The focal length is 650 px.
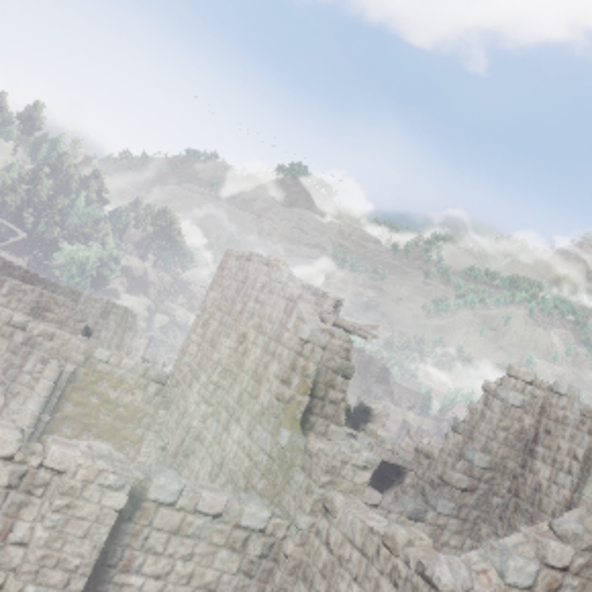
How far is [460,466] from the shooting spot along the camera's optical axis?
2385 cm

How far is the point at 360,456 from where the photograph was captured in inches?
637

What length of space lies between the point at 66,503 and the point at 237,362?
10930 mm

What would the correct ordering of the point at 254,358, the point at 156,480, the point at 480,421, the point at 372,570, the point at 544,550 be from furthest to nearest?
the point at 480,421 > the point at 254,358 > the point at 156,480 > the point at 372,570 > the point at 544,550

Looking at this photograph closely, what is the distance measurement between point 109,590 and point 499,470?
46.8 ft

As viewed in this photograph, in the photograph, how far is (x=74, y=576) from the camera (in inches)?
554

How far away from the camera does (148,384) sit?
1139 inches

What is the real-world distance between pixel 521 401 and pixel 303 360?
28.9 ft

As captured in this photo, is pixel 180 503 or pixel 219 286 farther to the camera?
pixel 219 286

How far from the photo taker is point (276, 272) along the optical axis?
2464cm

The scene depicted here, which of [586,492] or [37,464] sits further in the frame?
[586,492]

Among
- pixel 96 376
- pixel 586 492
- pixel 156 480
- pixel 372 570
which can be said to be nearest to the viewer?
pixel 372 570

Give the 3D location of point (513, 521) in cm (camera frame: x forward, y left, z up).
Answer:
(2293, -746, -749)

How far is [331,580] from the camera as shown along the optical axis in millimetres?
14589

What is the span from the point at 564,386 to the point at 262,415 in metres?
10.6

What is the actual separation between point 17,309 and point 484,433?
2072 cm

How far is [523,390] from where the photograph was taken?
2366cm

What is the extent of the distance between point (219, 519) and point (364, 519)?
3269 mm

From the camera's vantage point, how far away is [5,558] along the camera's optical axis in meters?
13.9

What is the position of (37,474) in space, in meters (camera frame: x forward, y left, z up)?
(13.88, 5.00, -3.39)

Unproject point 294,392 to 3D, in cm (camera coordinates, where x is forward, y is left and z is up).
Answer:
(1985, -6, -273)

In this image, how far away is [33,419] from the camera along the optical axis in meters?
27.0

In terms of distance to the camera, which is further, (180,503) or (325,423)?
(325,423)
